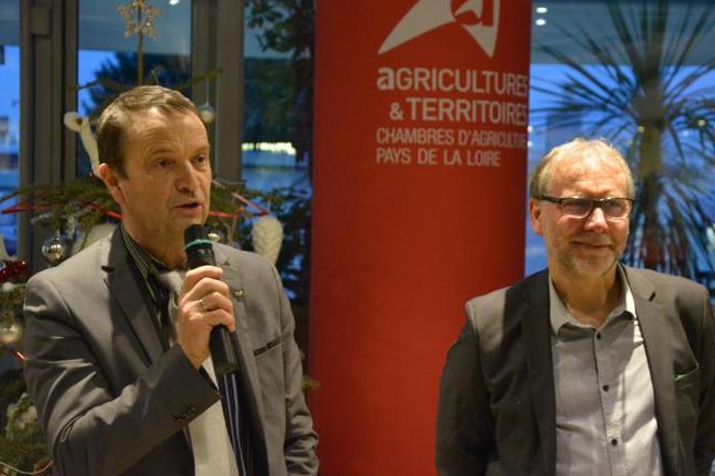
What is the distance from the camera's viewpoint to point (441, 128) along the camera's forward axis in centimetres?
413

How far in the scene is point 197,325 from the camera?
5.65 feet

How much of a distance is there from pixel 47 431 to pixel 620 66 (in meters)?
4.65

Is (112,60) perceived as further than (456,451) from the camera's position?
Yes

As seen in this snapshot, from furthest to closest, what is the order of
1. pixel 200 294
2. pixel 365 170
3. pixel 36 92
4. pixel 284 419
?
pixel 36 92 > pixel 365 170 > pixel 284 419 > pixel 200 294

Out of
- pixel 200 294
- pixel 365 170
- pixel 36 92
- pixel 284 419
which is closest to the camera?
pixel 200 294

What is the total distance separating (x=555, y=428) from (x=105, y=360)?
908 millimetres

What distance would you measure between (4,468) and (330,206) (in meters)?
1.57

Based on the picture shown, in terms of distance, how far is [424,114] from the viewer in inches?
162

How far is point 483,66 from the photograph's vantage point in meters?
4.17

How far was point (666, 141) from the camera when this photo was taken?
5839 mm

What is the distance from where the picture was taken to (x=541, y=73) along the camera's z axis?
19.3 ft

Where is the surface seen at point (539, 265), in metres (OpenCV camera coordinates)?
(0.98, 0.15, 5.81)

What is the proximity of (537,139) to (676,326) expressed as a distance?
365 cm

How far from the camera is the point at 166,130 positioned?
196cm

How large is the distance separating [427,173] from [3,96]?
2.27 metres

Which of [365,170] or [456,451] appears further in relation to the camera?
[365,170]

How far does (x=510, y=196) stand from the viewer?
14.1 feet

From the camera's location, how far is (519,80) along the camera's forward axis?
4321 mm

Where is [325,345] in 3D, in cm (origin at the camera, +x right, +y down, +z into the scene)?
(-13, 43, 433)

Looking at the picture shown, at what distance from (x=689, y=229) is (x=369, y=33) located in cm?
254

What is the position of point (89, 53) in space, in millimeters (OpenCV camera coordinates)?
(-1281, -884, 5173)

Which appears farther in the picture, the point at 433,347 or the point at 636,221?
the point at 636,221
